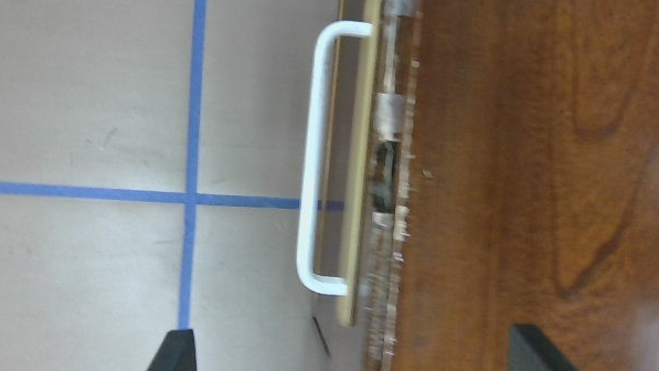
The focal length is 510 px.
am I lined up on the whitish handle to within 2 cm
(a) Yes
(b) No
(b)
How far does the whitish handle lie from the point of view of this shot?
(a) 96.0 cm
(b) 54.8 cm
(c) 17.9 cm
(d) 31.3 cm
(d)
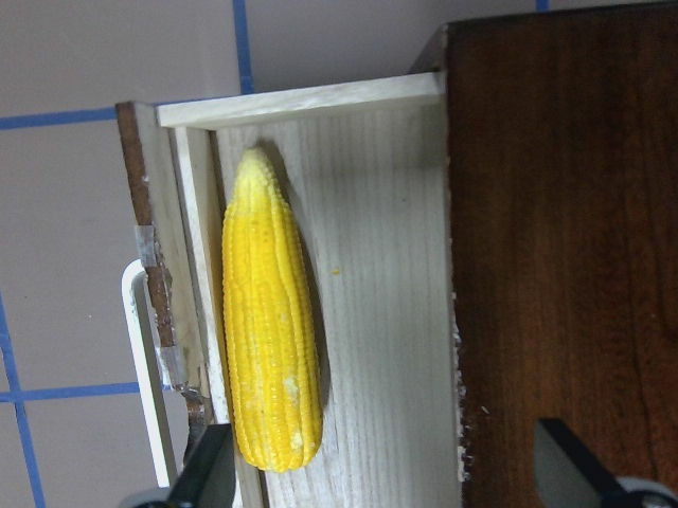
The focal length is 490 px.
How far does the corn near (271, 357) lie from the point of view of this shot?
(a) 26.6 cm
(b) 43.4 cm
(a)
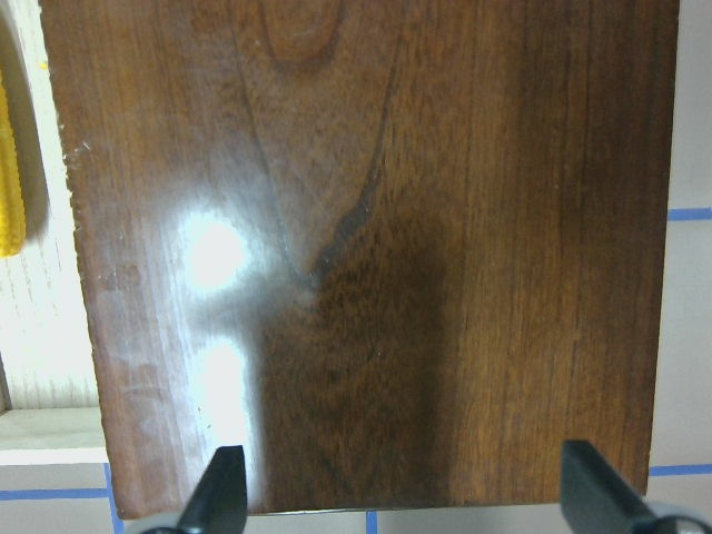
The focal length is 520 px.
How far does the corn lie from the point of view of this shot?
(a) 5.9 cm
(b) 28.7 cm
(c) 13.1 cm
(b)
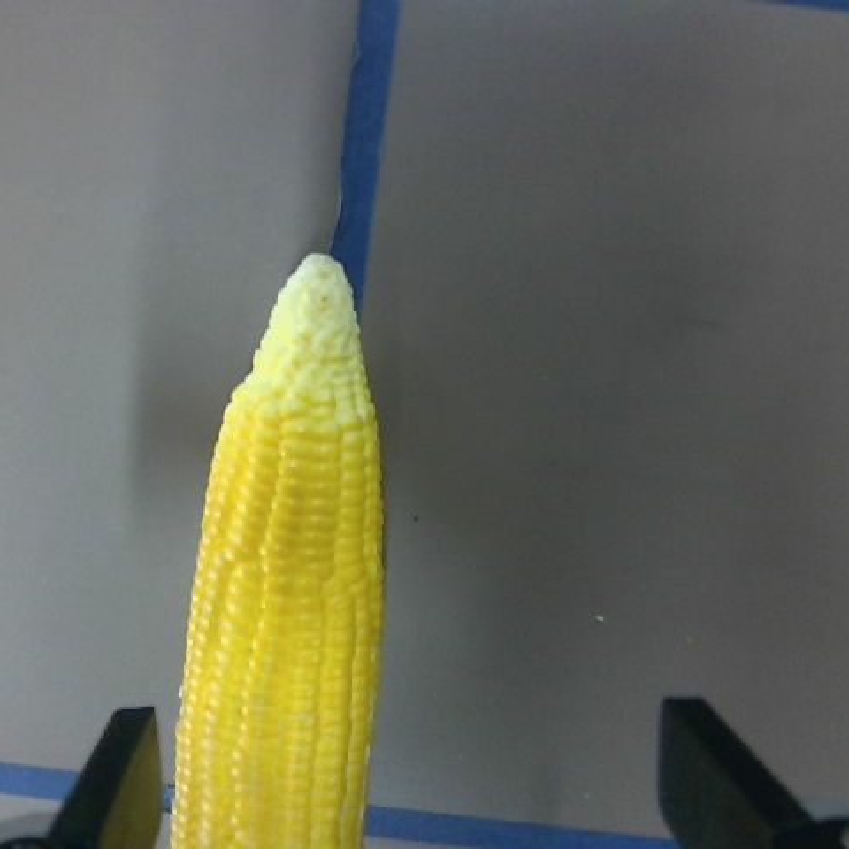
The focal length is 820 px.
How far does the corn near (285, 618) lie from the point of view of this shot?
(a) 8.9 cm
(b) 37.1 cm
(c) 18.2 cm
(c)
